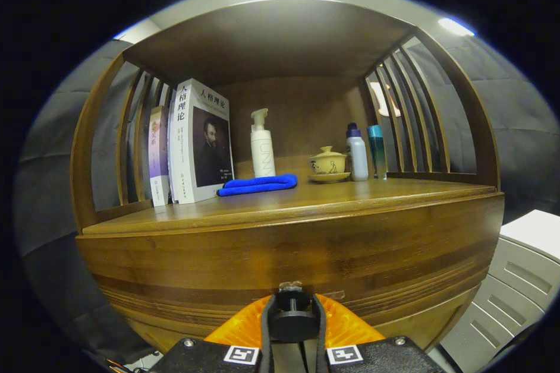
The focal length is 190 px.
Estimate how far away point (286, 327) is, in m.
0.11
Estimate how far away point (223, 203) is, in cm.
22.5
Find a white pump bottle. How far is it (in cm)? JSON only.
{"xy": [263, 160], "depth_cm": 35.9}
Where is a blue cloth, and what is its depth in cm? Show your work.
Location: (236, 186)
Opposite edges: (220, 188), (297, 179)
Span in pixels = sqrt((297 - 220)**2 + (188 - 179)**2) = 78 px
Real span ~ 13.7 cm
Depth = focal length * real span / span in pixels = 190 * 13.7 / 78 = 33.4 cm
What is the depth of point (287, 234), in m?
0.14
